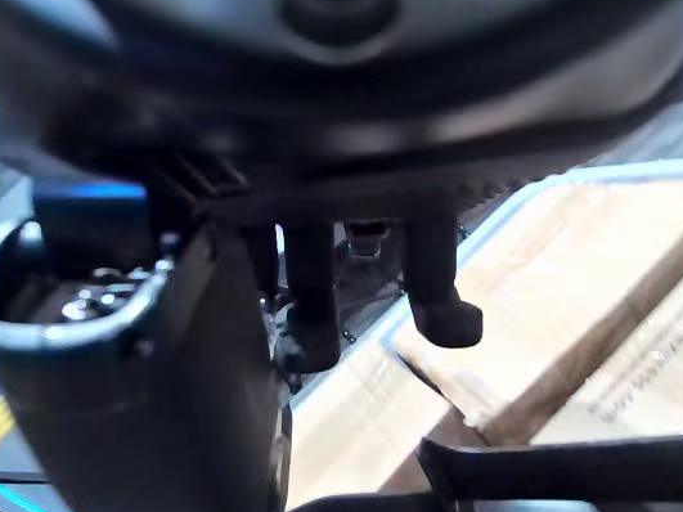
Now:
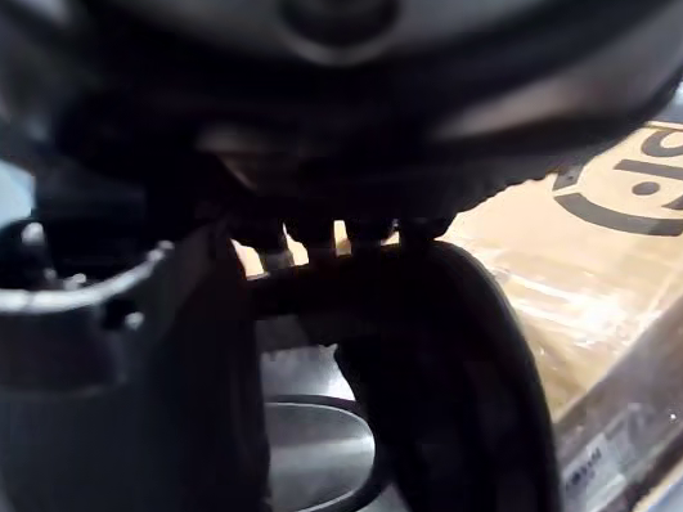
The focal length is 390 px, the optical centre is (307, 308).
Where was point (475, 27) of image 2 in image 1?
on the gripper
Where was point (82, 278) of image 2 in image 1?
on the gripper
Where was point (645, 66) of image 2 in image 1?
on the gripper
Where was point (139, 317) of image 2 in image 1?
on the gripper
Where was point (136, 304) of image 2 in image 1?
on the gripper
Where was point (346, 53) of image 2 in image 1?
on the gripper
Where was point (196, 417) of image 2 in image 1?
on the gripper
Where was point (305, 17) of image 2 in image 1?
on the gripper
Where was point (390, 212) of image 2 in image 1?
on the gripper
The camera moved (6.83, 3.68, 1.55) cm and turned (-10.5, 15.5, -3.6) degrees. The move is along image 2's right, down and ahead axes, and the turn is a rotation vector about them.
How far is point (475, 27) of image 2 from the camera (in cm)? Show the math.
Match in image 1: it moves with the camera, so can't triangulate
Depth by eye ≈ 4.3 cm
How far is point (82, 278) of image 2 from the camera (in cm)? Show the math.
Match in image 1: it moves with the camera, so can't triangulate
Depth by eye ≈ 5.0 cm
